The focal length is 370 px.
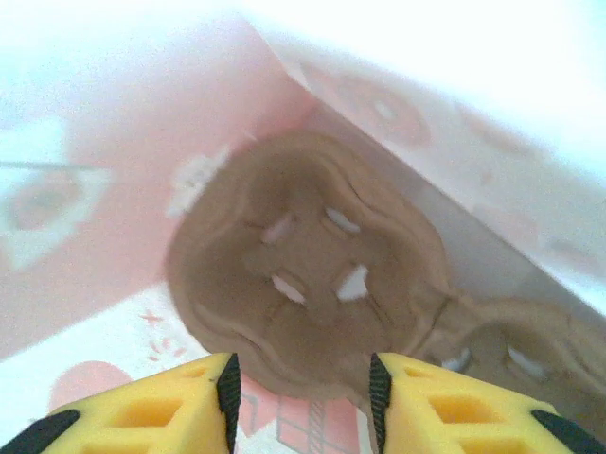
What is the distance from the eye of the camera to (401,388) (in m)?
0.07

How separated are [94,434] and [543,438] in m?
0.07

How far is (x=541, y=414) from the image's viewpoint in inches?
2.42

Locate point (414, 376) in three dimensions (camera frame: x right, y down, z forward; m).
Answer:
(0.023, 0.030, 0.077)

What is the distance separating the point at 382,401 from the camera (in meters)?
0.08

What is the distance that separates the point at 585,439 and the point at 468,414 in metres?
0.02

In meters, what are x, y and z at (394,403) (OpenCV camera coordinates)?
(0.018, 0.034, 0.072)

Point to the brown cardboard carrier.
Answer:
(304,255)

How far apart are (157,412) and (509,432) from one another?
6.2cm

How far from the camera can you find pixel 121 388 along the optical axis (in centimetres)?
7.2

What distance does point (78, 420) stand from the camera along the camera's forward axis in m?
0.06

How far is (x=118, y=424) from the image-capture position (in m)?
0.06

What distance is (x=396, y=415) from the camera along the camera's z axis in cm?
7.0

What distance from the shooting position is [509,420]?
0.06 metres

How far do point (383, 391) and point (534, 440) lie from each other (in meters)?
0.03
